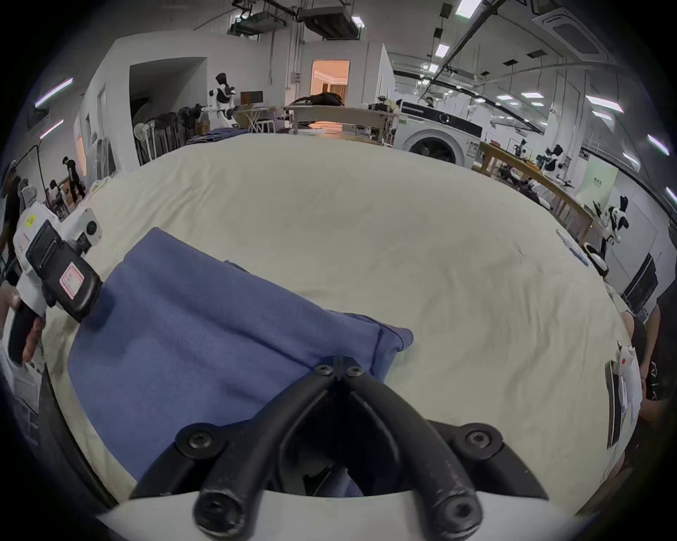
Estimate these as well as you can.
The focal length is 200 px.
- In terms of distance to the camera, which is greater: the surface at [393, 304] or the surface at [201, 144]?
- the surface at [201, 144]
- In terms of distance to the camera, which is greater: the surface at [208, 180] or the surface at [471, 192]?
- the surface at [471, 192]
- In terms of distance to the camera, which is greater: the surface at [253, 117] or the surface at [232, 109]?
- the surface at [253, 117]
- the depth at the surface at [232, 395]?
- approximately 86 mm
